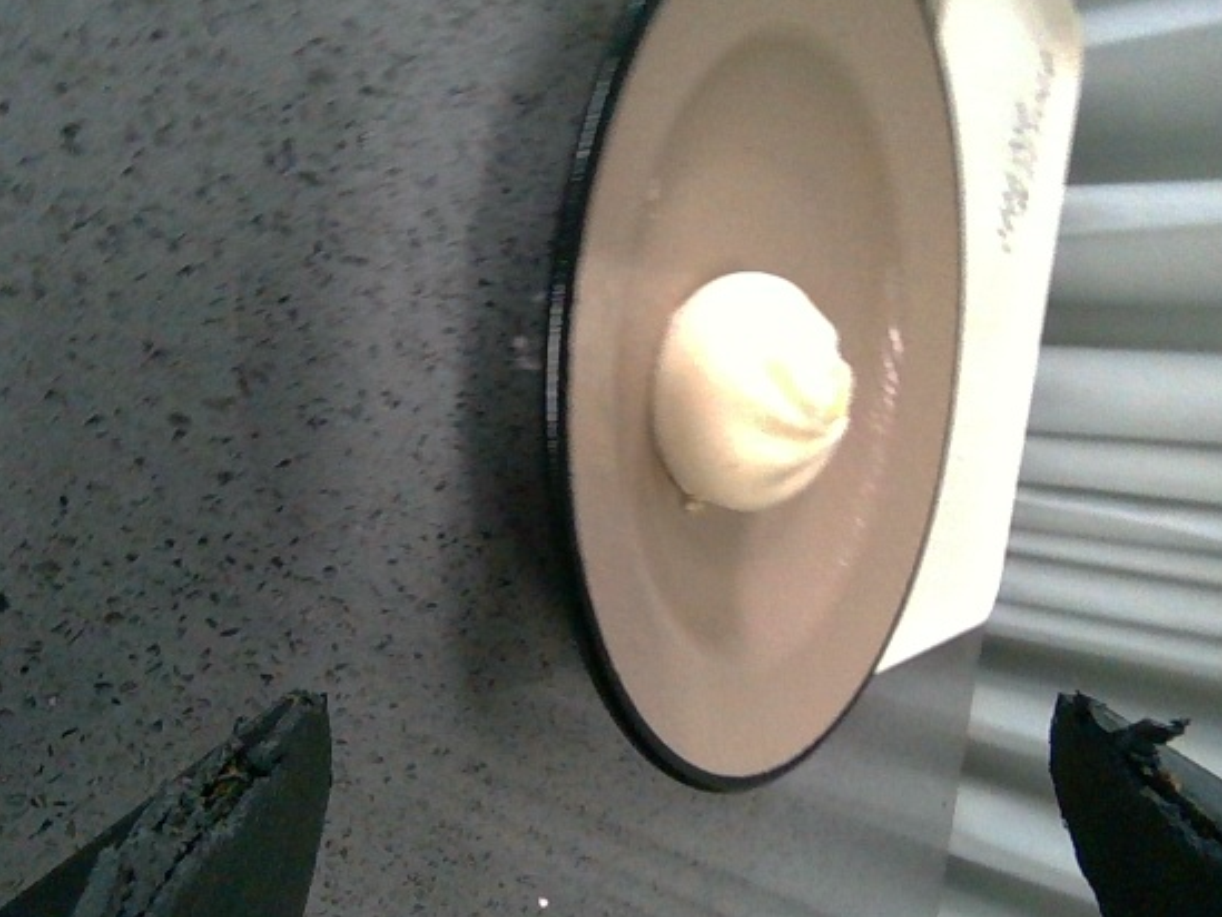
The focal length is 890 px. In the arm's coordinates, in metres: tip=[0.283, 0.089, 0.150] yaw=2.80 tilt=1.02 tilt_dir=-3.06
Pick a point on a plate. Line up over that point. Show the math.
Plate: at (766, 132)
Where the gripper would land: (190, 594)
Error right in the image ≈ 0.149 m
Error up in the image ≈ 0.104 m
Image right, in the arm's axes = (cos(yaw), sin(yaw)) = (cos(2.80), sin(2.80)) = (-0.942, 0.335)
Image up, in the arm's axes = (-sin(yaw), cos(yaw)) = (-0.335, -0.942)
Move = error right × image right + error up × image up = 0.149 × (-0.942, 0.335) + 0.104 × (-0.335, -0.942) = (-0.175, -0.048) m
New position = tip + move = (0.283, 0.089) + (-0.175, -0.048) = (0.108, 0.041) m
Distance to move = √((-0.175)² + (-0.048)²) = 0.181 m
Lined up already (within 0.02 m)? 0.181 ≥ 0.02, so no
